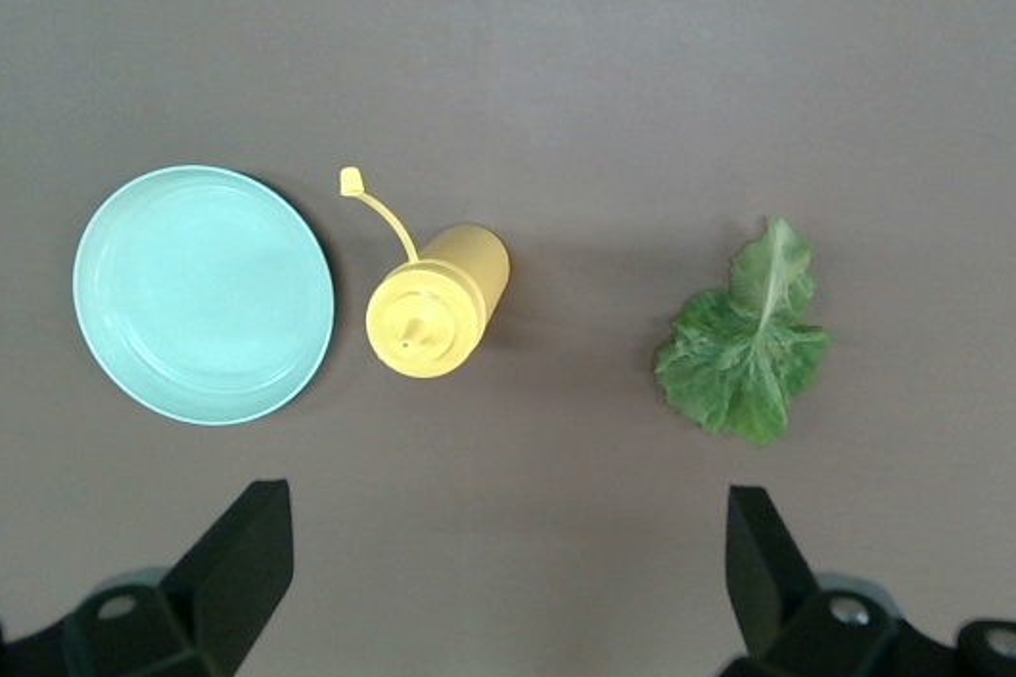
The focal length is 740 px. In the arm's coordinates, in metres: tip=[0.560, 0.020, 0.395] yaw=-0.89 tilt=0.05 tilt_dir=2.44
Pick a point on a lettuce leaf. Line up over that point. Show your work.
Lettuce leaf: at (744, 346)
Going straight down, the gripper lands at: (571, 246)
Offset right in the picture ≈ 0.127 m
Offset up in the picture ≈ -0.072 m
Picture right, in the arm's axes = (cos(yaw), sin(yaw)) = (cos(-0.89), sin(-0.89)) = (0.629, -0.777)
Picture up, in the arm's axes = (-sin(yaw), cos(yaw)) = (0.777, 0.629)
Move = offset right × picture right + offset up × picture up = 0.127 × (0.629, -0.777) + (-0.072) × (0.777, 0.629) = (0.024, -0.144) m
Target = tip + move = (0.560, 0.020) + (0.024, -0.144) = (0.584, -0.124) m
Length of the move = √(0.024² + (-0.144)²) = 0.146 m
Lined up before the move (within 0.02 m)? 0.146 ≥ 0.02, so no
